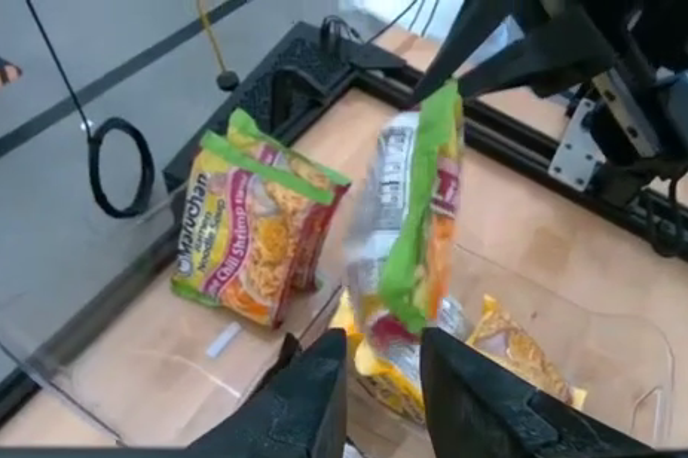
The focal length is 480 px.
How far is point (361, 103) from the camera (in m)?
0.63
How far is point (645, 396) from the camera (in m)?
0.47
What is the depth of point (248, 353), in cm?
42.9
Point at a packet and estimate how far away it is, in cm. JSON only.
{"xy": [250, 202], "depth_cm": 38.6}
